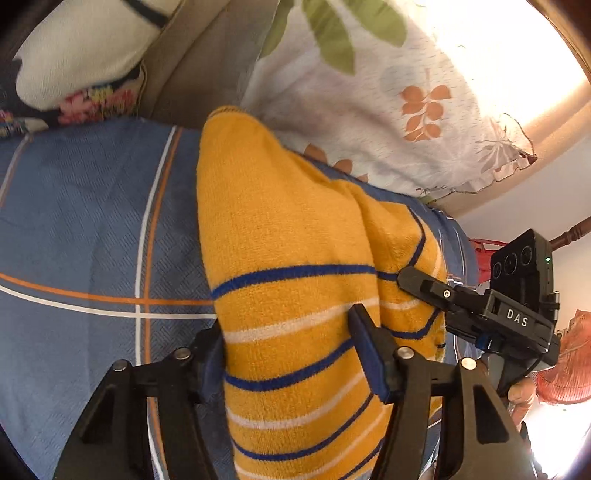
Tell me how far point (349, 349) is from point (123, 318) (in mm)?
145

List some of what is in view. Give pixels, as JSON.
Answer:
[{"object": "small yellow knit garment", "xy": [281, 229]}, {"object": "cream cushion", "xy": [81, 48]}, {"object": "blue bed sheet", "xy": [74, 222]}]

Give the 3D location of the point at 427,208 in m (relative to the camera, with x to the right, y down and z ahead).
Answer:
(0.282, -0.082, 0.413)

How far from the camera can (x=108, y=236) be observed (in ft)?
0.41

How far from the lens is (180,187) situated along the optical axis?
16.6cm

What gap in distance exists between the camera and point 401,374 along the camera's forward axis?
67mm

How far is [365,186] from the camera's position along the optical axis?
30.7cm

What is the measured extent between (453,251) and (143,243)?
20.79 inches

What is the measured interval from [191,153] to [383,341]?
0.21 metres

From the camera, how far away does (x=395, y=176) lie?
0.30 meters

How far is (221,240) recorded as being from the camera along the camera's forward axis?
10.7cm

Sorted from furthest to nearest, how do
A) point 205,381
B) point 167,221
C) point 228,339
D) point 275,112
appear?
point 275,112 → point 167,221 → point 228,339 → point 205,381

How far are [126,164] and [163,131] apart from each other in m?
0.05

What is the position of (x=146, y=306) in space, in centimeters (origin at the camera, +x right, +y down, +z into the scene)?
(-9.9, 4.0, 12.6)

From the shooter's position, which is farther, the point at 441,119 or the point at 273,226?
the point at 441,119

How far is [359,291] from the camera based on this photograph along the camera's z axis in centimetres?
13.5

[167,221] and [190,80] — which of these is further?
[190,80]

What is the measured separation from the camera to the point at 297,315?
101 mm
